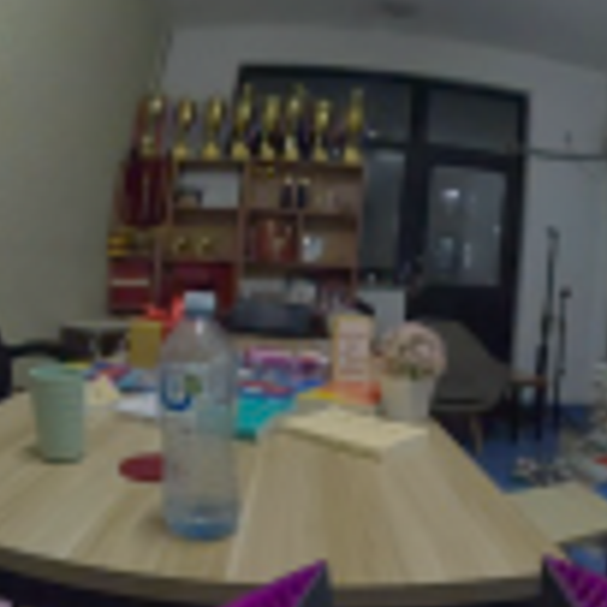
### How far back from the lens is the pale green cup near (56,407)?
Approx. 570 millimeters.

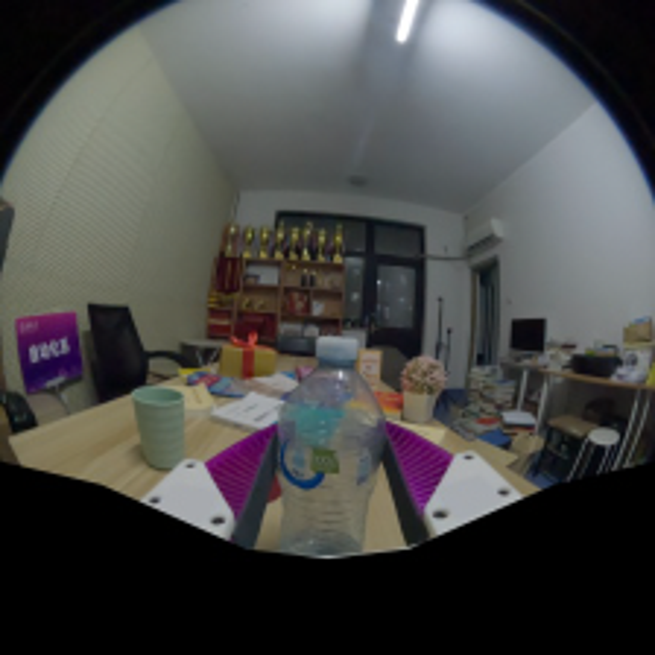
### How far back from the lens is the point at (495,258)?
Approx. 2860 millimeters.

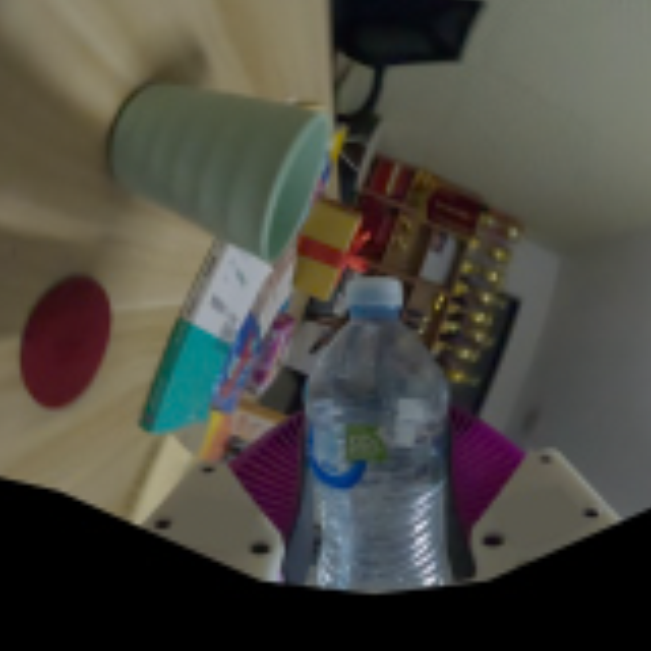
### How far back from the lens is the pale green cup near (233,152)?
Approx. 134 millimeters.

